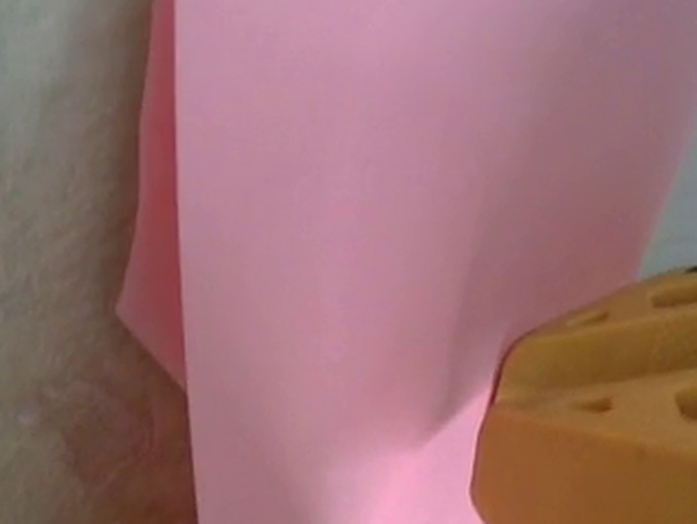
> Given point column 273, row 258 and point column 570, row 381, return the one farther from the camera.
Farther: point column 570, row 381
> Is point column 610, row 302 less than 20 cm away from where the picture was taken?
yes
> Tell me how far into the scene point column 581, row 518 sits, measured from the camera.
Roughly 9.2 cm from the viewpoint.
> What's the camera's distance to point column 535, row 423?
I'd estimate 9.8 cm.
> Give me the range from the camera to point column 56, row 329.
Somewhere near 7.0 cm.
